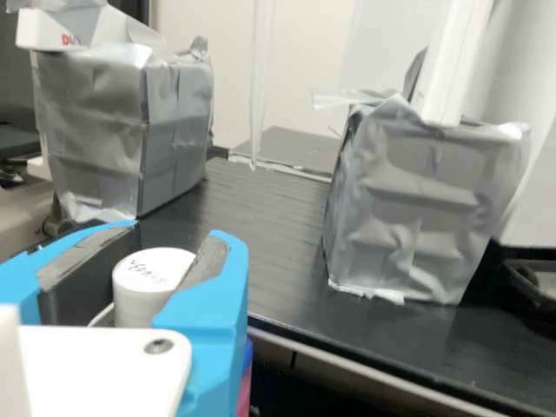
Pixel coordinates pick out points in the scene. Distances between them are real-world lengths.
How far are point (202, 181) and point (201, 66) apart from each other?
11.3cm

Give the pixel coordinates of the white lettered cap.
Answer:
[149,281]

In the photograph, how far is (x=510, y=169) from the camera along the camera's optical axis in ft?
0.694

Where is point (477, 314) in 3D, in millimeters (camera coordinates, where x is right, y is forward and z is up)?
(124, 242, -68)

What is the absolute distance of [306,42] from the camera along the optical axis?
1043 millimetres

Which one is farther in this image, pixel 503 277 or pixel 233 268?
pixel 503 277

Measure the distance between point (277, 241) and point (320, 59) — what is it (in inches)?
34.57

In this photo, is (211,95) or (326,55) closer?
(211,95)

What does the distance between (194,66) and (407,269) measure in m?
0.230

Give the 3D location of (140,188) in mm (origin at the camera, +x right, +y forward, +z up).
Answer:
(-105, 284, 15)

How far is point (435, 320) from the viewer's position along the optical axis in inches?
9.10

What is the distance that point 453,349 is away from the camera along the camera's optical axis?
209mm

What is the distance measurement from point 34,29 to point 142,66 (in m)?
0.073

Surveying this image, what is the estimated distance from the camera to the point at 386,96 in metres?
0.277

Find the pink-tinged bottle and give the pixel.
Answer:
(247,390)

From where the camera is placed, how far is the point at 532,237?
248 mm

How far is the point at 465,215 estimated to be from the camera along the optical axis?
0.225 meters

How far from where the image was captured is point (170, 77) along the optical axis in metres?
0.284

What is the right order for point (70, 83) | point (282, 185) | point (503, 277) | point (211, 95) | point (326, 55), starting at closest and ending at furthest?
point (503, 277)
point (70, 83)
point (211, 95)
point (282, 185)
point (326, 55)
